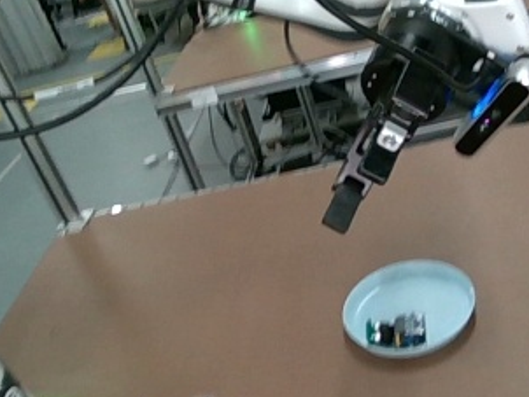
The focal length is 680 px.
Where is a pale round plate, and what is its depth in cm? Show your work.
Position in the image: (431, 289)
Edges: (344, 309), (473, 309)
Apparent span = 473 - 344 = 129 px
Physical span ≈ 18.1 cm
Depth = focal length * physical span / apparent span = 680 * 18.1 / 129 = 95.4 cm
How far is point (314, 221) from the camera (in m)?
1.228
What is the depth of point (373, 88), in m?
0.489
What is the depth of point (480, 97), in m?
0.483
